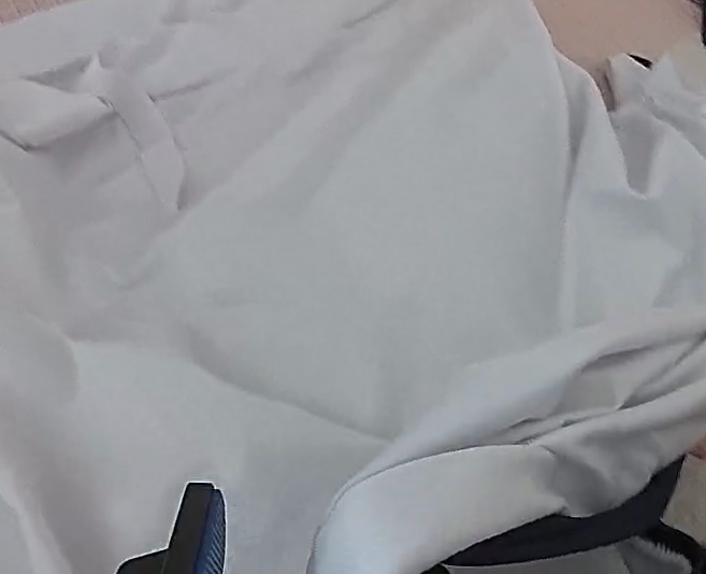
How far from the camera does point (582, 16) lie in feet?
1.236

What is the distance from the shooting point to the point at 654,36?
365mm

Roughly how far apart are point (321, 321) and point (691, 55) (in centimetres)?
30.0

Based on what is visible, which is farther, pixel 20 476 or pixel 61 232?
pixel 61 232

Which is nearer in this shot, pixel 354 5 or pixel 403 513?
pixel 403 513

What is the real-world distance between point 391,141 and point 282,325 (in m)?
0.083

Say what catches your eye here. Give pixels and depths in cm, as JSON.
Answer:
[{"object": "white shirt", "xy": [289, 263], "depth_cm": 24.3}]

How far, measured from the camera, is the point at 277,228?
0.829ft

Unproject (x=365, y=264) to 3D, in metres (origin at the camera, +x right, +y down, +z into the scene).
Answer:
(0.005, -0.008, 0.231)

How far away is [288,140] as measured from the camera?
0.906ft

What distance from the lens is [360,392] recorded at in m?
0.206

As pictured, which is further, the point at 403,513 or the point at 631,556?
the point at 631,556

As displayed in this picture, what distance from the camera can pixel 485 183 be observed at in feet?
0.763

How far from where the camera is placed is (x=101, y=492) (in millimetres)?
179

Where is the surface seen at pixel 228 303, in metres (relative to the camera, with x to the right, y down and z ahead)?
(-0.047, 0.006, 0.245)

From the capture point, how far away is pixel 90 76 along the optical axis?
0.304m

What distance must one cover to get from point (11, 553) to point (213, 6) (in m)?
0.293

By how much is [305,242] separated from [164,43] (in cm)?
15.8
